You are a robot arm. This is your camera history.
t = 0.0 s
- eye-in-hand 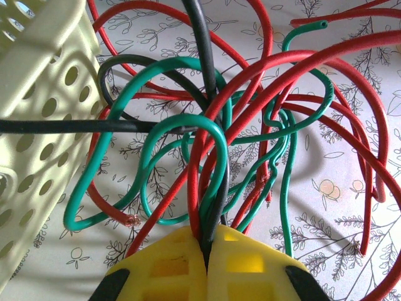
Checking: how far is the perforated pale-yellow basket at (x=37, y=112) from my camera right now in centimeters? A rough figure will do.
8 cm
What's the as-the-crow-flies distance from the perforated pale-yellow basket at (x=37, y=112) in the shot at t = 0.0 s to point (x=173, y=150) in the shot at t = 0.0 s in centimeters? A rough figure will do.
8 cm
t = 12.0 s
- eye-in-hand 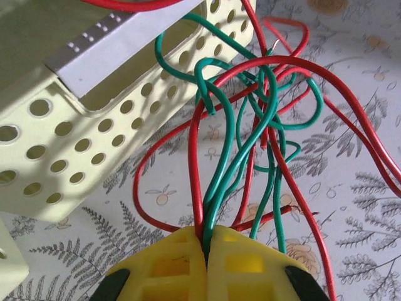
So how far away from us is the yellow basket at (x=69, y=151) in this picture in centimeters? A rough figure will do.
12 cm
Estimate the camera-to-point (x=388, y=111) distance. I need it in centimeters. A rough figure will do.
19 cm
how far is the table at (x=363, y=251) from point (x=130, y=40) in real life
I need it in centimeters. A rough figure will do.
18 cm
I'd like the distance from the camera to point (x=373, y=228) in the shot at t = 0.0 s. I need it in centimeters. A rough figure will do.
14 cm
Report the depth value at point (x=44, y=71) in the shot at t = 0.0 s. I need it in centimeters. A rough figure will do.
8 cm
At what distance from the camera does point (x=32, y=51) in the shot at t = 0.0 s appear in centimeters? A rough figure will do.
6 cm
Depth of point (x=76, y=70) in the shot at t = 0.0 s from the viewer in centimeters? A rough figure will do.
9 cm
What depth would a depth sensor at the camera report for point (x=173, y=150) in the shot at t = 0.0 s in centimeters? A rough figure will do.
15 cm
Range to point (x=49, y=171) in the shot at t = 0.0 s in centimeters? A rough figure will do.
11 cm
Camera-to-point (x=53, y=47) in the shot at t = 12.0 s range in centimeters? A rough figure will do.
24 cm
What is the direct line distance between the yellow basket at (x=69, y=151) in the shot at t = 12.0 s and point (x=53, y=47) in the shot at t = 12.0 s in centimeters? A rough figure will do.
18 cm
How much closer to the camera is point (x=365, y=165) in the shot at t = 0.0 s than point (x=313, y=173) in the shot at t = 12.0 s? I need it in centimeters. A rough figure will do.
3 cm
